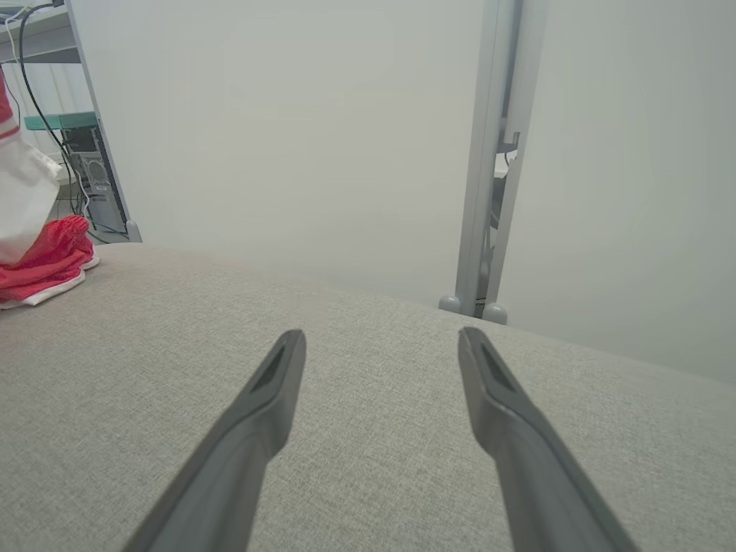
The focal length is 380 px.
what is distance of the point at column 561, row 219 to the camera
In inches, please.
20.4

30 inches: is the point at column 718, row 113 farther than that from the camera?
no

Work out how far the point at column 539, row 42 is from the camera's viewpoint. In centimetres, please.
46.5

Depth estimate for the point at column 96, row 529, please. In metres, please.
0.153

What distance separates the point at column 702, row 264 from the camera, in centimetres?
44.5

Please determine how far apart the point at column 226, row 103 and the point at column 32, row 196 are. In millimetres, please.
467

